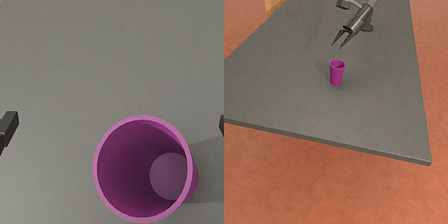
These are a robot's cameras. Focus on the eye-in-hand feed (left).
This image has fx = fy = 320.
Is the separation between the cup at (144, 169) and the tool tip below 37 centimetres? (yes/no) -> Yes.
